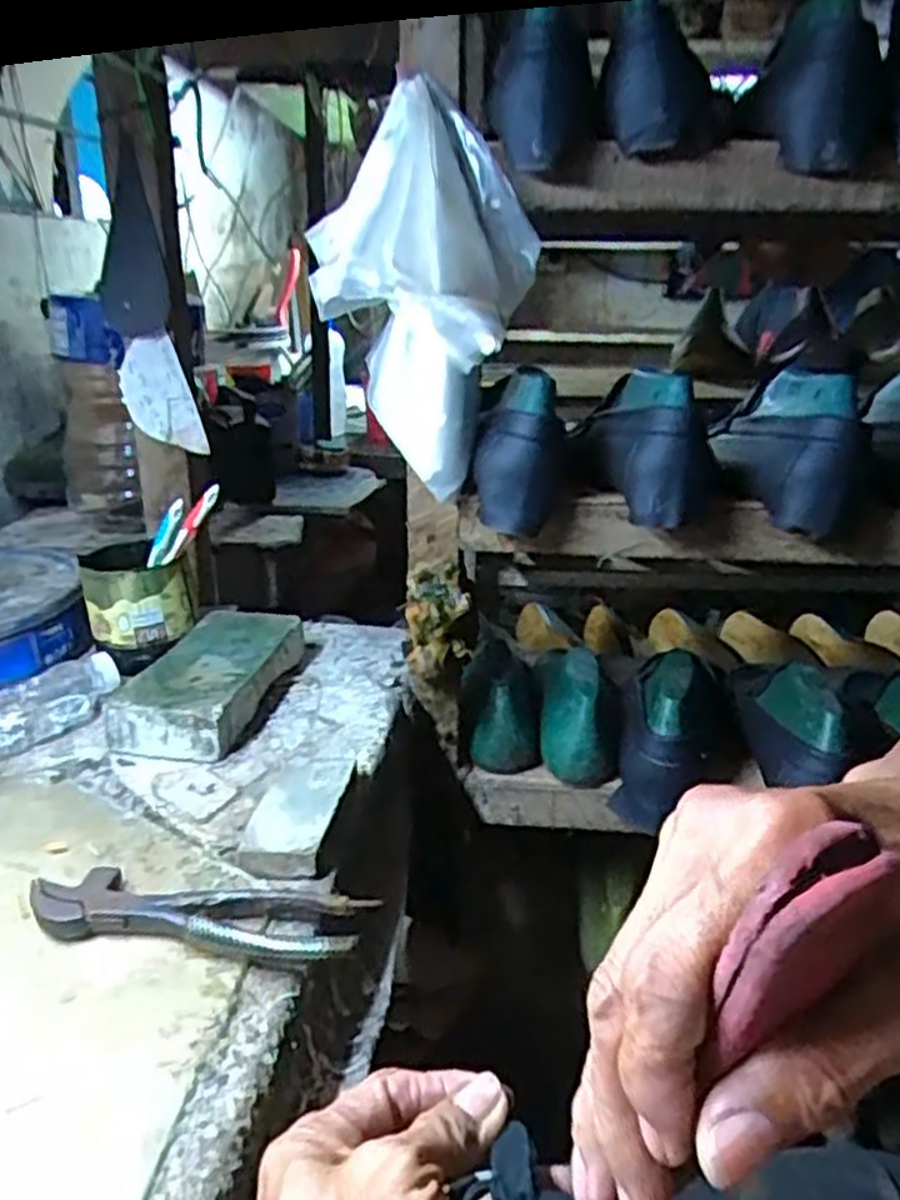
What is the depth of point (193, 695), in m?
0.67
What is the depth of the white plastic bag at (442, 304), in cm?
62.2
